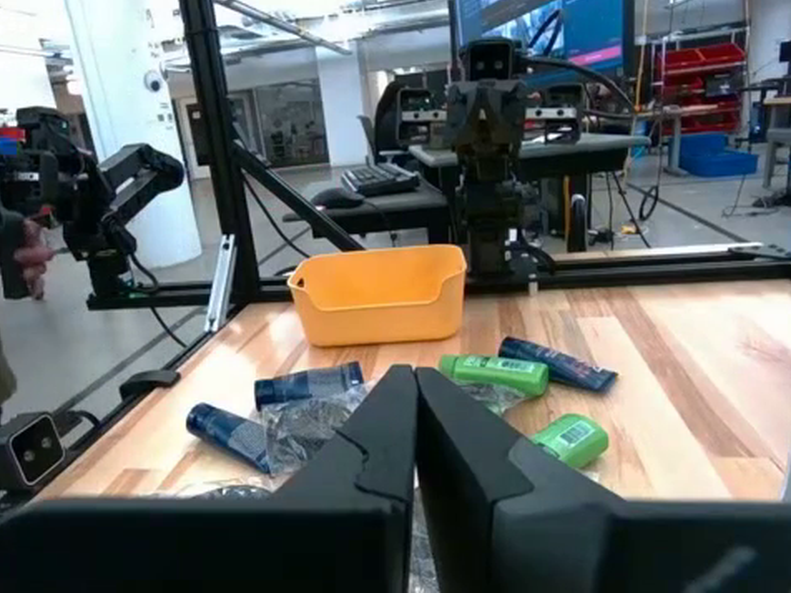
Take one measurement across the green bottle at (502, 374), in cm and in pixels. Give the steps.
Physical size: about 9.8 cm
Opposite edges: (439, 365), (547, 381)
Apparent size = sqrt((547 - 439)^2 + (381 - 365)^2) = 109 px
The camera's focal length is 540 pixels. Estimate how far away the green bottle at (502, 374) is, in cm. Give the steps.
Distance = focal length * physical size / apparent size = 540 * 9.8 / 109 = 48.6 cm
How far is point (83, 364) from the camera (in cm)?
289.2
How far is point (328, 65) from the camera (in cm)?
443.1
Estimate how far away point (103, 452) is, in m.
0.468
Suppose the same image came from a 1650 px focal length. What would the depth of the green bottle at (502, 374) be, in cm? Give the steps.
Distance = focal length * physical size / apparent size = 1650 * 9.8 / 109 = 148.3 cm
